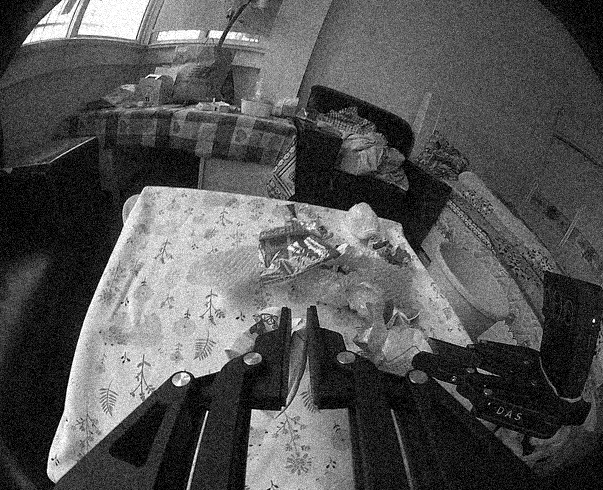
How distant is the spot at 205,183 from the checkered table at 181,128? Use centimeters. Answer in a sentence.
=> That's roughly 31.9 cm.
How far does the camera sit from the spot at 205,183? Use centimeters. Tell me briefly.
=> Somewhere near 104.7 cm.
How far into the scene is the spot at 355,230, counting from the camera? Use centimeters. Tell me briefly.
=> Roughly 39.9 cm from the viewpoint.
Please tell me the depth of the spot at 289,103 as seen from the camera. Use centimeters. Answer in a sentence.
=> The camera is 115.4 cm from the spot at 289,103.
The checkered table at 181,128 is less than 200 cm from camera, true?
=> Yes
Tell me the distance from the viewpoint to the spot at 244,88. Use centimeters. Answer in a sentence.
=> That's 128.9 cm.
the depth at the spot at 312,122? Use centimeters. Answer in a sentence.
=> Its depth is about 108.6 cm.
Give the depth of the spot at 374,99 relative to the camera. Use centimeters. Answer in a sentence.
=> It's roughly 136.0 cm from the lens.
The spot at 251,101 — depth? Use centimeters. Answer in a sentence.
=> The depth is 94.3 cm.
